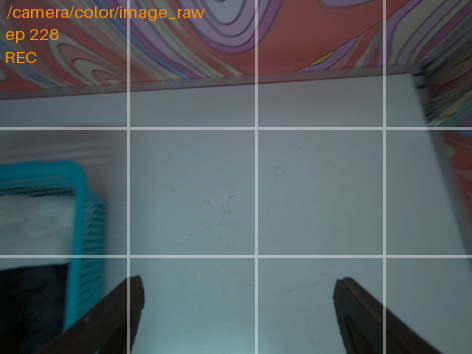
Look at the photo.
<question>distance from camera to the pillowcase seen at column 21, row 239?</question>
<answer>26.7 centimeters</answer>
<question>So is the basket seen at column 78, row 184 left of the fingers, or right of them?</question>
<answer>left</answer>
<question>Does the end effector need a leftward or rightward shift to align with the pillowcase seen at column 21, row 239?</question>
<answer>left</answer>
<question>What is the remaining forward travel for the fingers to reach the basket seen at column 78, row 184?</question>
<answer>17.9 centimeters</answer>
